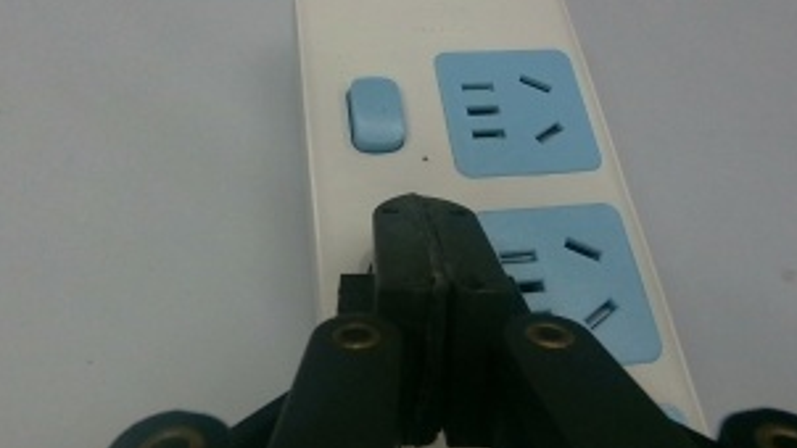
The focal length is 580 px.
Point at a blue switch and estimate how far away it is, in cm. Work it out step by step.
Pixel: (376, 106)
Edges: (349, 119), (401, 111)
Span in the image = √((401 - 349)² + (119 - 111)²) = 53 px
Actual span ≈ 1.2 cm
Depth = focal length · actual span / span in the image = 580 · 1.2 / 53 = 13.1 cm
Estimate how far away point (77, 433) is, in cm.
12.1
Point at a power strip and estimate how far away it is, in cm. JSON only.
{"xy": [452, 114], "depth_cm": 12.9}
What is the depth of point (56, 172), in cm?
14.6
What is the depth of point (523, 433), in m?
0.07
